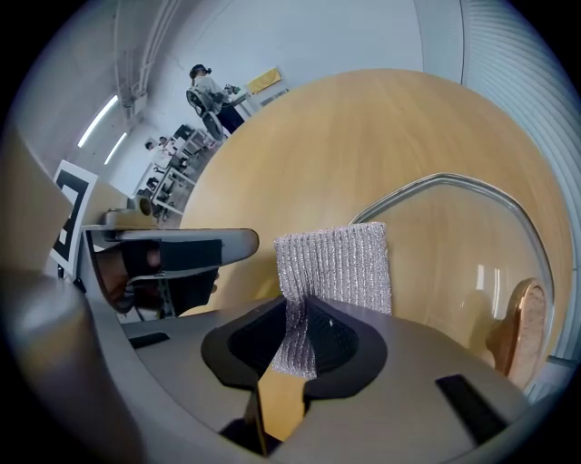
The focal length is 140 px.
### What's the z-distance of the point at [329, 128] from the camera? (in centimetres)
roughly 21.5 centimetres

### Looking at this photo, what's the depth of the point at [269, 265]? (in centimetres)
roughly 16.4 centimetres

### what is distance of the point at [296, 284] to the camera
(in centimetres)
roughly 10.5 centimetres

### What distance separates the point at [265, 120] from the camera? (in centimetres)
roughly 37.6 centimetres

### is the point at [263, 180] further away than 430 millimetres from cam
nope

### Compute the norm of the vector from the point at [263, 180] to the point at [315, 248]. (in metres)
roughly 0.179 metres

